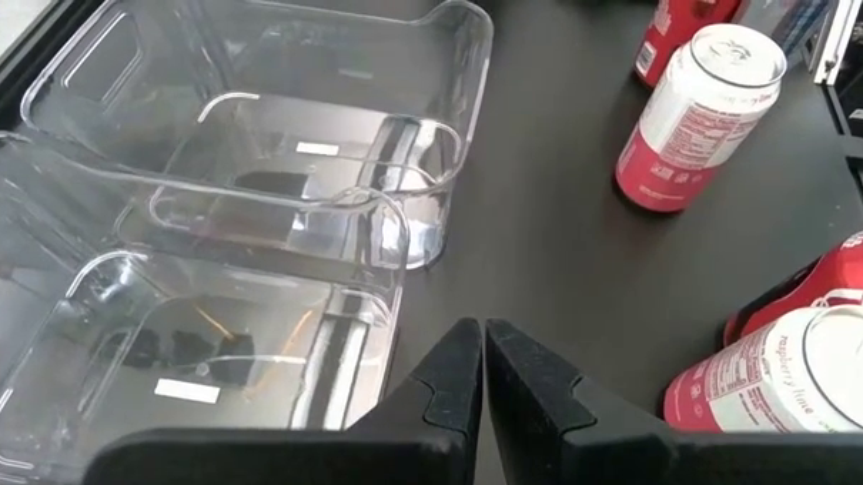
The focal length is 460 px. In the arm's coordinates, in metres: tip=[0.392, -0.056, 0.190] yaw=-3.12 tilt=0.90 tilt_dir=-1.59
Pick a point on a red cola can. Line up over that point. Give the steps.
Red cola can: at (848, 278)
Spot straight below the gripper: (448, 463)
Offset right in the image ≈ 0.179 m
Offset up in the image ≈ 0.062 m
Image right, in the arm's axes = (cos(yaw), sin(yaw)) = (cos(-3.12), sin(-3.12)) = (-1.000, -0.022)
Image up, in the arm's axes = (-sin(yaw), cos(yaw)) = (0.022, -1.000)
Move = offset right × image right + offset up × image up = 0.179 × (-1.000, -0.022) + 0.062 × (0.022, -1.000) = (-0.178, -0.066) m
Target = tip + move = (0.392, -0.056) + (-0.178, -0.066) = (0.214, -0.122) m
Length of the move = √((-0.178)² + (-0.066)²) = 0.190 m
Lined up before the move (within 0.02 m)? 0.190 ≥ 0.02, so no
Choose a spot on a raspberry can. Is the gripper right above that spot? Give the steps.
Raspberry can: at (718, 90)
Spot straight below the gripper: (448, 463)
Offset right in the image ≈ 0.152 m
Offset up in the image ≈ 0.182 m
Image right, in the arm's axes = (cos(yaw), sin(yaw)) = (cos(-3.12), sin(-3.12)) = (-1.000, -0.022)
Image up, in the arm's axes = (-sin(yaw), cos(yaw)) = (0.022, -1.000)
Move = offset right × image right + offset up × image up = 0.152 × (-1.000, -0.022) + 0.182 × (0.022, -1.000) = (-0.148, -0.185) m
Target = tip + move = (0.392, -0.056) + (-0.148, -0.185) = (0.244, -0.241) m
Length of the move = √((-0.148)² + (-0.185)²) = 0.237 m
Lined up (within 0.02 m)? 0.237 ≥ 0.02, so no
